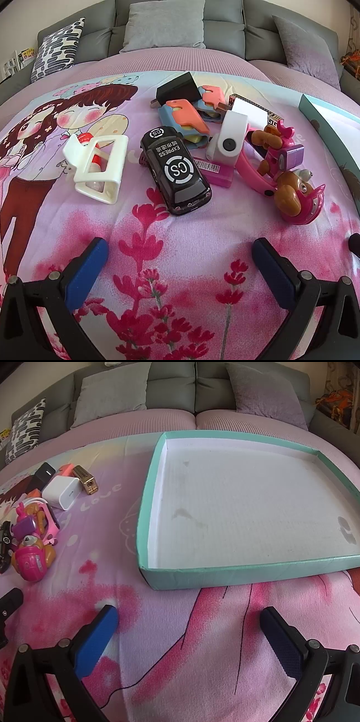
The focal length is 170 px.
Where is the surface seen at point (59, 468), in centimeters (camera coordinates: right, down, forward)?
(-20.9, -13.3, 22.2)

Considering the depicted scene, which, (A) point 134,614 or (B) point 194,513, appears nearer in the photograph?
(A) point 134,614

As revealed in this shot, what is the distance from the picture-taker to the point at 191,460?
8.35 inches

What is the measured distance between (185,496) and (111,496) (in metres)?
0.083

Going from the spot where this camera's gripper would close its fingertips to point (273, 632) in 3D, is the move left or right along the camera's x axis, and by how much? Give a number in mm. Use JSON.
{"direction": "right", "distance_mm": 46}

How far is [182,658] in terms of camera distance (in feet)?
0.272

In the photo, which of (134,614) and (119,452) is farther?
(119,452)

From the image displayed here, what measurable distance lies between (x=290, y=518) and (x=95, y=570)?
18.0cm

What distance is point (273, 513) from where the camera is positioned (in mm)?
145

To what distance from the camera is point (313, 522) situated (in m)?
0.137

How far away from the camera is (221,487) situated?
17.0cm

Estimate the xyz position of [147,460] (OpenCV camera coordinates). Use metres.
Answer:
(-0.048, -0.119, 0.225)

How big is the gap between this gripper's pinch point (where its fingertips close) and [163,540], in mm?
54

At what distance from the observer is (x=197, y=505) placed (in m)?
0.155

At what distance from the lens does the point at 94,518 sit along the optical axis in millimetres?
157

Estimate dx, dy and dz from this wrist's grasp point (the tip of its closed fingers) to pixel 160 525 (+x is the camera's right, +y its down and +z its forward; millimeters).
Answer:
(-24, -62, 18)

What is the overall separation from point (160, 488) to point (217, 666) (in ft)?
0.541

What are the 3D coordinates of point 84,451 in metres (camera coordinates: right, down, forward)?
(-0.209, -0.203, 0.291)

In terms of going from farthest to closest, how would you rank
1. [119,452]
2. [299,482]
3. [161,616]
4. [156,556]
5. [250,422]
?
1. [250,422]
2. [119,452]
3. [299,482]
4. [156,556]
5. [161,616]

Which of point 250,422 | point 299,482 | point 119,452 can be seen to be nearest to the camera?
point 299,482

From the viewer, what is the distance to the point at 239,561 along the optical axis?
0.390 ft

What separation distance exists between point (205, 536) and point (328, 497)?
0.647 ft

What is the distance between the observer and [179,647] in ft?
0.287

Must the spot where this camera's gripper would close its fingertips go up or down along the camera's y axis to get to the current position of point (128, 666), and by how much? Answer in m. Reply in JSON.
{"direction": "down", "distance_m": 0.027}

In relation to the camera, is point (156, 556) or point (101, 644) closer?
point (101, 644)

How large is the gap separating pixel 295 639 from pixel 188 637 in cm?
6.1

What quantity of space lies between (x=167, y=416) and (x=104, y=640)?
0.638 m
